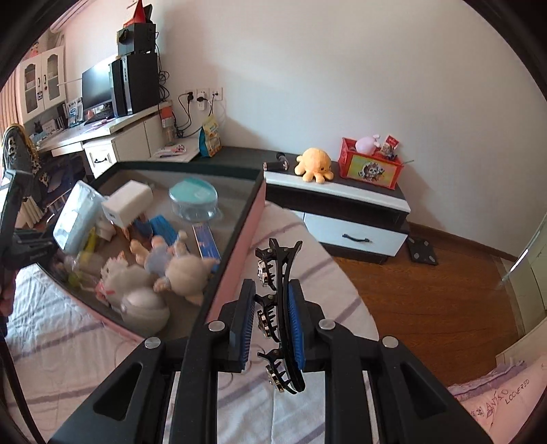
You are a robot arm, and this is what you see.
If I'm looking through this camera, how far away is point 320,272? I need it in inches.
Around 8.8in
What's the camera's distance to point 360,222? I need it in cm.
Around 97.7cm
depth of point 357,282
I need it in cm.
Around 105.9cm
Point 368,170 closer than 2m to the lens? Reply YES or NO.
YES
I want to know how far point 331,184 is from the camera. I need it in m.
Around 0.969m
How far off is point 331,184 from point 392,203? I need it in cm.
Around 32.8cm
